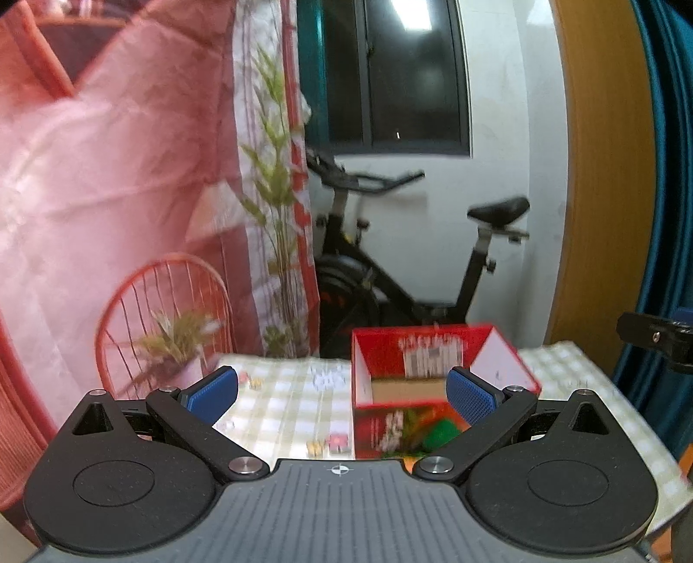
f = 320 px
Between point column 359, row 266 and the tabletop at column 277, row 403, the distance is 31.2 inches.
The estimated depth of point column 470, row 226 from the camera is 54.5 inches.
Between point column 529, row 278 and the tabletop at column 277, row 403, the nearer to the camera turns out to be the tabletop at column 277, row 403.
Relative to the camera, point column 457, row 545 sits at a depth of 1.5 inches.
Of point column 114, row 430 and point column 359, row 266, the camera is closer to point column 114, row 430.
